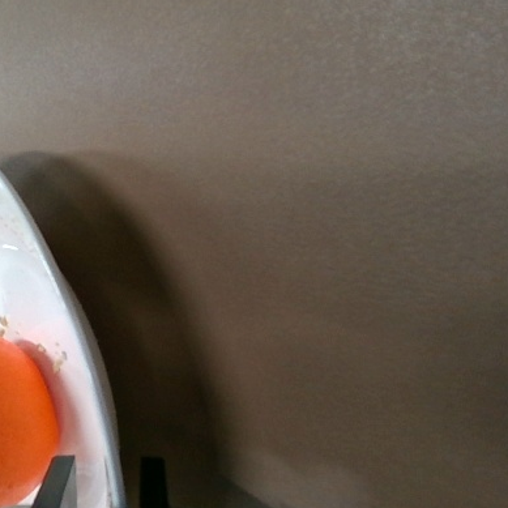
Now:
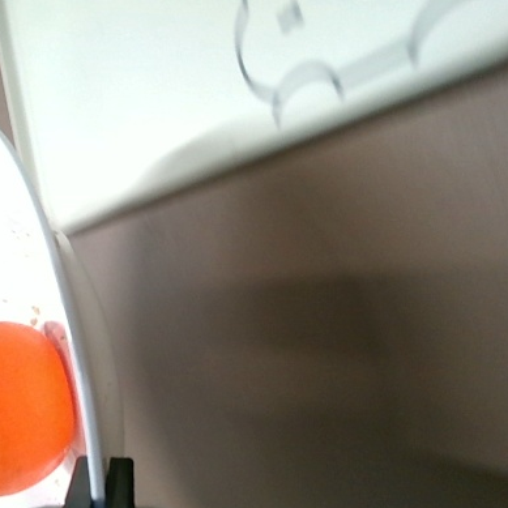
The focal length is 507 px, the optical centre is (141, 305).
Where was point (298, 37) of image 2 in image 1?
out of view
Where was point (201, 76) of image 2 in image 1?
out of view
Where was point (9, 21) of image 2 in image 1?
out of view
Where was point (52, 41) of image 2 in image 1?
out of view
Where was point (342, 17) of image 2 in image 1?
out of view
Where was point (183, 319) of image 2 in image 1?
out of view
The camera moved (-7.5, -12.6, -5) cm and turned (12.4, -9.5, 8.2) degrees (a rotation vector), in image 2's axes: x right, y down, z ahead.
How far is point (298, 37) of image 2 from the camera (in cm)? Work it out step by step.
Match in image 1: out of view, so can't triangulate
Depth: about 18.6 cm
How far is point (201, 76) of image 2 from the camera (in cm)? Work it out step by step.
Match in image 1: out of view, so can't triangulate
Depth: about 23.4 cm
